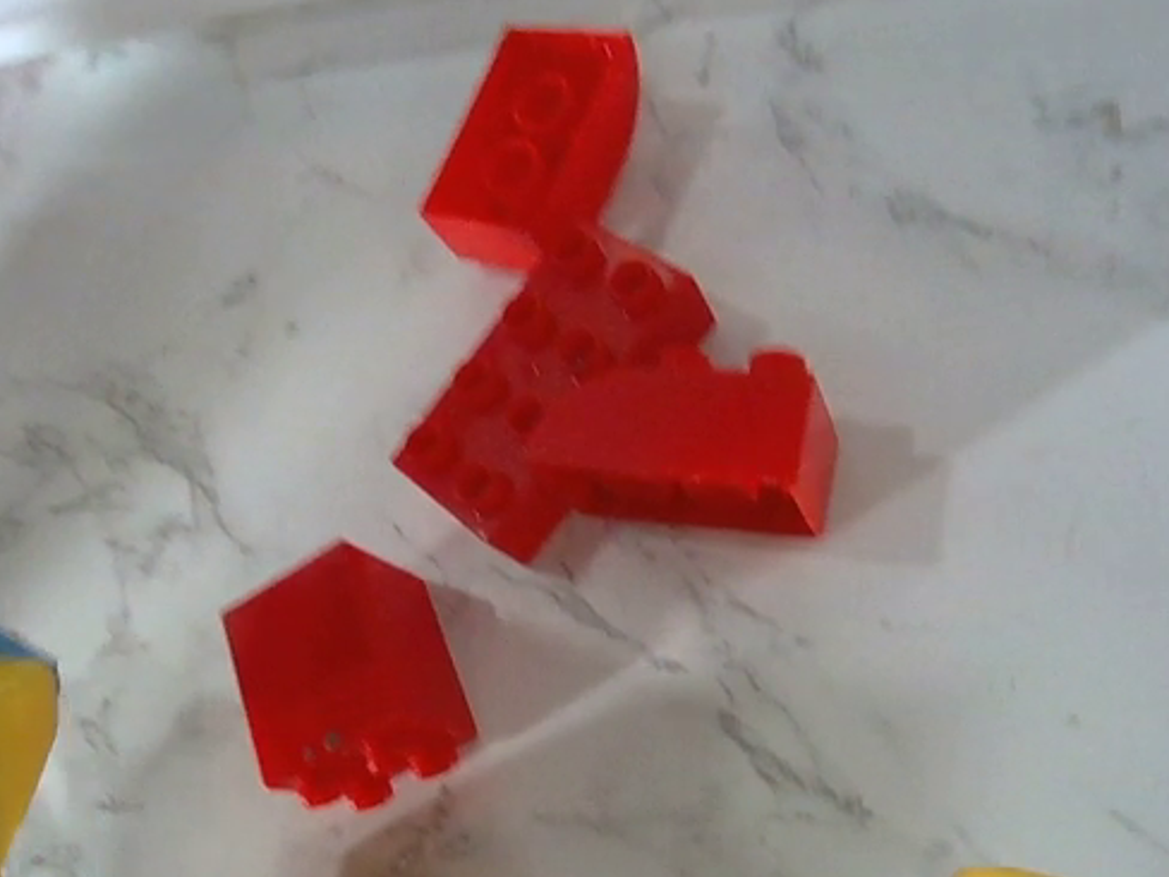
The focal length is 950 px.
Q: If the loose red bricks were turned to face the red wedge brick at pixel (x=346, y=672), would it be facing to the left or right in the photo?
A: Left
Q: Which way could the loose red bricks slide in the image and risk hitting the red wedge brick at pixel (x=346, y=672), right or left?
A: Left
